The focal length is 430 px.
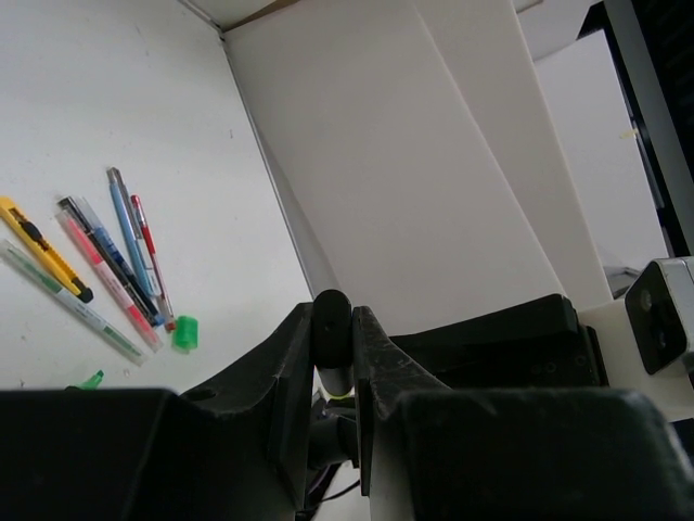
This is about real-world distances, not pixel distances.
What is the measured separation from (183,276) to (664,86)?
4347mm

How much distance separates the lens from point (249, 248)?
0.667 meters

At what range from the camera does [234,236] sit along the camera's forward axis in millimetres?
636

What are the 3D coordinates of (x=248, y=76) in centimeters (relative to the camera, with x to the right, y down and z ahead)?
(-21.9, -41.1, 91.3)

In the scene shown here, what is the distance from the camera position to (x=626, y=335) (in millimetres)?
199

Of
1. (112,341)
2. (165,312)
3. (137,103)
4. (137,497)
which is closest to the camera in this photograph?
(137,497)

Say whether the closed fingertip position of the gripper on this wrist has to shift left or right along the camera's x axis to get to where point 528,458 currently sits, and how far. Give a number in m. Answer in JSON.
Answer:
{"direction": "right", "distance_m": 0.019}

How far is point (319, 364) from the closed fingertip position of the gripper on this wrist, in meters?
0.028

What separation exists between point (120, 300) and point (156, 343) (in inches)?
2.22

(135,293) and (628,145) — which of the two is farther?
(628,145)

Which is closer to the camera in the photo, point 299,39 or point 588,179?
point 299,39

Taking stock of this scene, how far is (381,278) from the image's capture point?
2.935ft

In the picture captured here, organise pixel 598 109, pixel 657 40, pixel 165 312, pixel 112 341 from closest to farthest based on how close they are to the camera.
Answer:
pixel 112 341
pixel 165 312
pixel 598 109
pixel 657 40

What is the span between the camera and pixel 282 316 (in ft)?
2.285

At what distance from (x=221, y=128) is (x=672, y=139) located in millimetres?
4204

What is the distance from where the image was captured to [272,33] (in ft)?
2.948

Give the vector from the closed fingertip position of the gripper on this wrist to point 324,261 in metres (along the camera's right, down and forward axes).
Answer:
(-0.048, -0.028, 0.760)

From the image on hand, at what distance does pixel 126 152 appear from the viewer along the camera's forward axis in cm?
47.2

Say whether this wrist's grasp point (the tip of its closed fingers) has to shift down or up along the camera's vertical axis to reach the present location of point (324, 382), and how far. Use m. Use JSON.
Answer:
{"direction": "down", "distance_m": 0.020}

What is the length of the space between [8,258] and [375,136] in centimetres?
68.9

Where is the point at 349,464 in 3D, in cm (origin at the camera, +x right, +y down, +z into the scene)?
(-0.1, 34.4, 73.6)

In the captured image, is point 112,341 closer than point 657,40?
Yes

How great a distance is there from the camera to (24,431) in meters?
0.033

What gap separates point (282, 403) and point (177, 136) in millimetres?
586

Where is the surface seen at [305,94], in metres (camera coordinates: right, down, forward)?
(-0.095, -0.362, 0.893)

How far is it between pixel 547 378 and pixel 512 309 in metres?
0.036

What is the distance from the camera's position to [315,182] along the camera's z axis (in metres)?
0.902
